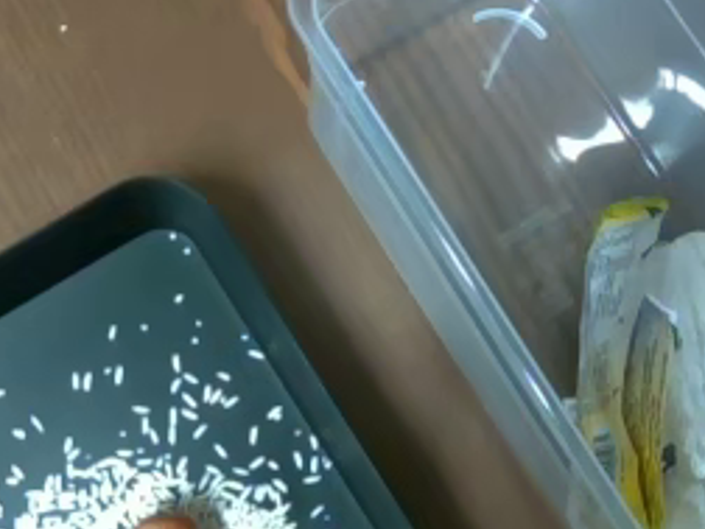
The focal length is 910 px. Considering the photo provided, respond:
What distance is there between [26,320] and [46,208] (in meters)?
0.044

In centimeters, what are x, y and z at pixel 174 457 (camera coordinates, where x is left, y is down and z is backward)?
(6.6, 7.2, -33.5)

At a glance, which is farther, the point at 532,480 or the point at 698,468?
the point at 532,480

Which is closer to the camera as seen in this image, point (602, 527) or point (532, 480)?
point (602, 527)

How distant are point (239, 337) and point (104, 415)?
5.8 cm

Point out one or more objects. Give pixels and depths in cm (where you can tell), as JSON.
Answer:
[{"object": "clear tub", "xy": [457, 82]}, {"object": "wrapper", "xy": [636, 373], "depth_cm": 29.9}]

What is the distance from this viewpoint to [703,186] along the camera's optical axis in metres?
0.356

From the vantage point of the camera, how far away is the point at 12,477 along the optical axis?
1.073ft

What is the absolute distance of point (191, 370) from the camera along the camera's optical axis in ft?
1.121

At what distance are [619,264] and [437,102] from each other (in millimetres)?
102

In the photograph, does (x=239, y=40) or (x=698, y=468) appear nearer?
(x=698, y=468)

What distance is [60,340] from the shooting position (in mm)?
337

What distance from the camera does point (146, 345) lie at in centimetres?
34.1

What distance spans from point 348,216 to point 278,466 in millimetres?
101

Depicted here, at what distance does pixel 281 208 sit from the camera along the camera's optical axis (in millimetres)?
360

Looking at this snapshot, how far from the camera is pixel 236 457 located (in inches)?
13.30

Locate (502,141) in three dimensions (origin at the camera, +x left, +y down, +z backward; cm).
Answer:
(-6.1, -5.0, -37.4)

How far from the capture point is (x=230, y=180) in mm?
359
